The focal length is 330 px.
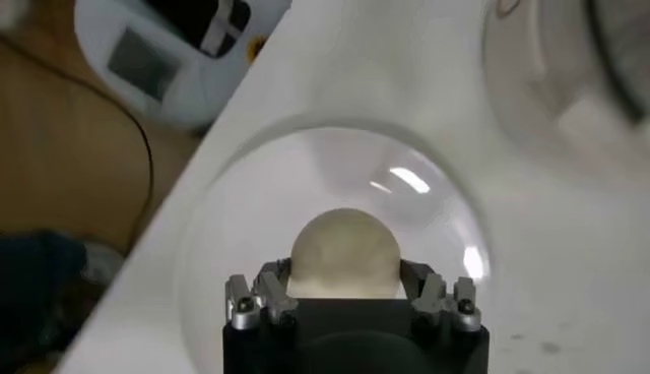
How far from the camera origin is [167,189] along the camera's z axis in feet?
3.548

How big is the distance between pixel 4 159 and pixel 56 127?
0.191 metres

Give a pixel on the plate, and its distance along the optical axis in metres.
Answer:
(234, 224), 0.345 metres

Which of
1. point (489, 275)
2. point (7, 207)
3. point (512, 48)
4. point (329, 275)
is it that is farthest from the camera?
point (7, 207)

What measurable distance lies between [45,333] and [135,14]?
83.3 cm

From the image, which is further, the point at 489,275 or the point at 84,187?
the point at 84,187

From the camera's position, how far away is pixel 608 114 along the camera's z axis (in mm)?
233

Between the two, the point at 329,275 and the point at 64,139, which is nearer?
the point at 329,275

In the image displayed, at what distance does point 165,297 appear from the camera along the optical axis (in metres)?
0.348

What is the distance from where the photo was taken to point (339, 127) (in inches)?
14.25

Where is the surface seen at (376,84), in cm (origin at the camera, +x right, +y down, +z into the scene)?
(5.2, -11.4, 36.5)

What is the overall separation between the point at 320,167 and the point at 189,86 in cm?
66.6

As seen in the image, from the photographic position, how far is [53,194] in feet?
3.538

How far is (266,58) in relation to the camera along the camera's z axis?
14.10 inches

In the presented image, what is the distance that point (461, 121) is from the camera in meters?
0.371

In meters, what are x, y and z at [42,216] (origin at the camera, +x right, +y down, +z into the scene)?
(-0.938, 0.093, 1.078)

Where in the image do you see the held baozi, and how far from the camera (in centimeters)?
(345,249), 22.0 centimeters

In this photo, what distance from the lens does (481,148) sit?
1.224 ft

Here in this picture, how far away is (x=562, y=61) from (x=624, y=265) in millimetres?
276
